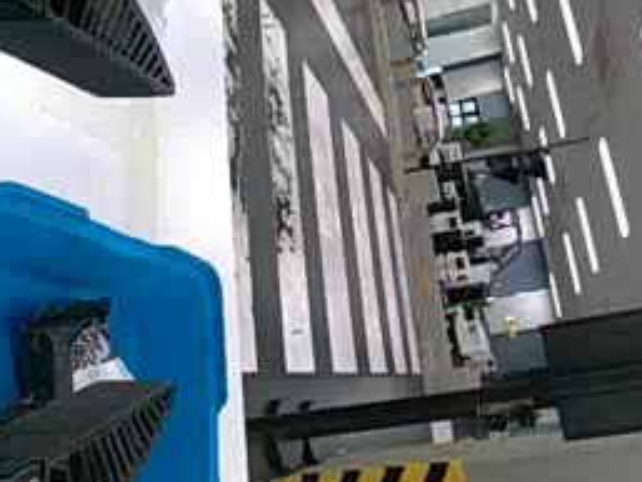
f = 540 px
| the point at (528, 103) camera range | 778.4 centimetres. |
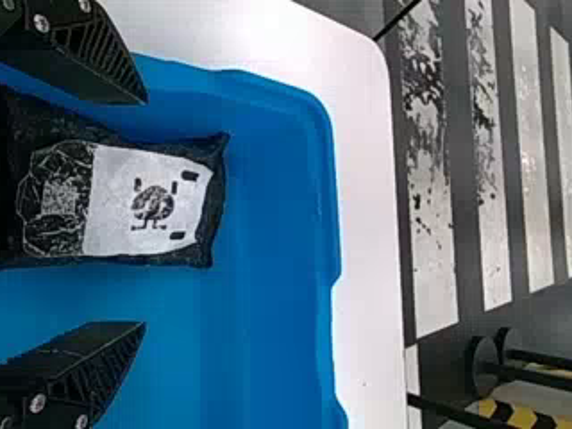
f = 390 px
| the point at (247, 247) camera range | 27.7 centimetres. |
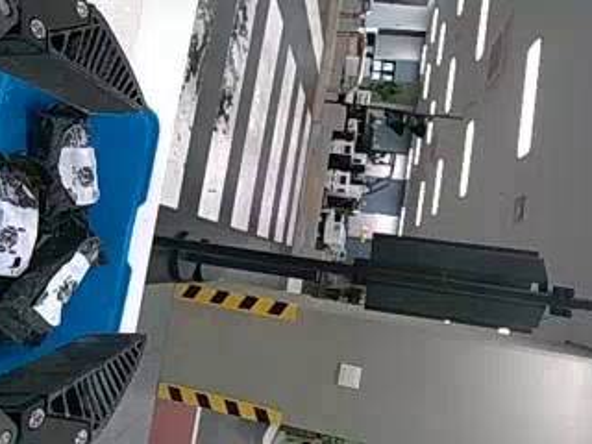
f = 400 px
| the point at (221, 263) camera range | 259.5 centimetres. |
